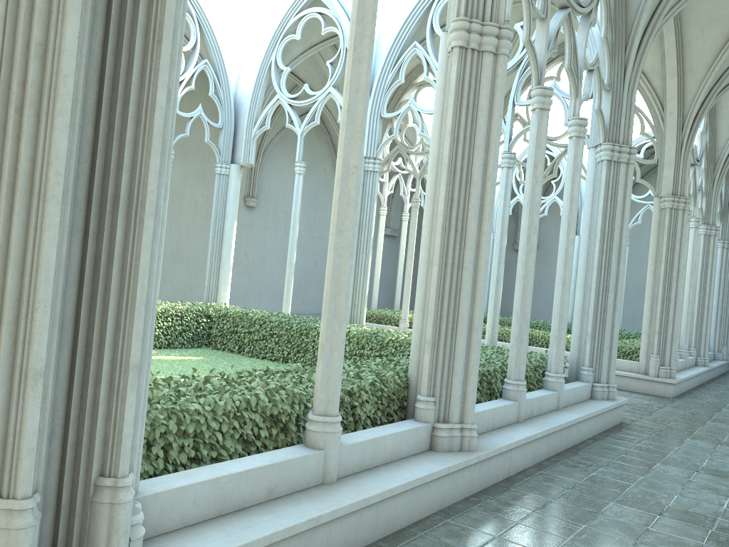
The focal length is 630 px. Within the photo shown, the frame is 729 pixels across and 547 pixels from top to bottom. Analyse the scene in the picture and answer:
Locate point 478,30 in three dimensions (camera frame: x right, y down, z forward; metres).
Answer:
(0.99, -2.09, 5.45)

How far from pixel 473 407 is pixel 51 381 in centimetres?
377

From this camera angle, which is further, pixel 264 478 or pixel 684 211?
pixel 684 211

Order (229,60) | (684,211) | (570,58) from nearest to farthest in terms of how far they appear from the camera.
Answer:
(570,58), (684,211), (229,60)

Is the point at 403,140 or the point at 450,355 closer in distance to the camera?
the point at 450,355

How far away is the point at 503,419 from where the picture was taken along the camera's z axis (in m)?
6.61

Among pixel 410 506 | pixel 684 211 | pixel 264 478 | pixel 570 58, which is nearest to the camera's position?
pixel 264 478

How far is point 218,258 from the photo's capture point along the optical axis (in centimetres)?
1420

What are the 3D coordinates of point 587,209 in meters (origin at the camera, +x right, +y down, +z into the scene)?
(3.35, -0.97, 9.47)

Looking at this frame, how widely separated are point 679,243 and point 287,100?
864 centimetres

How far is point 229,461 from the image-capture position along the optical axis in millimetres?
3775

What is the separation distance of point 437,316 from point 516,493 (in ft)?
5.67

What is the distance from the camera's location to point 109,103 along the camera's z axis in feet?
8.90

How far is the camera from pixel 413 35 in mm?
12040

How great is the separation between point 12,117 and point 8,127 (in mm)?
44

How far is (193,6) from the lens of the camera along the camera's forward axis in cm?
1325

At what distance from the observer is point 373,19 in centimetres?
432

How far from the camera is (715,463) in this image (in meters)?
7.41

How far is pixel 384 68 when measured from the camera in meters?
11.8

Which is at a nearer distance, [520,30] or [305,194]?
[520,30]

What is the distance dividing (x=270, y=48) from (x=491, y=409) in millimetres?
10160

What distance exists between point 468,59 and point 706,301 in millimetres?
14065

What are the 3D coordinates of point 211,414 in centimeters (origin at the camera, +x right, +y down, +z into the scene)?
(-97, 89, 399)
